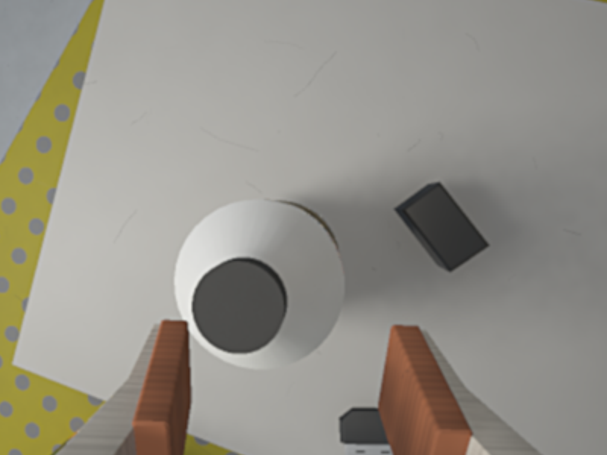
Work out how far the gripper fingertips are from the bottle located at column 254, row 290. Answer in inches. It's 1.5 in.
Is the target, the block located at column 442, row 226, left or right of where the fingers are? It's right for the block located at column 442, row 226.
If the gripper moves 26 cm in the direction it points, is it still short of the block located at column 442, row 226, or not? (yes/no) no
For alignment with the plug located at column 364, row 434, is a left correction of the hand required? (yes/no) no
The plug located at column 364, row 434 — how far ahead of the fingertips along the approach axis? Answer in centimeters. About 12.1 cm, forward only.
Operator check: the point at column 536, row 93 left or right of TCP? That's right.
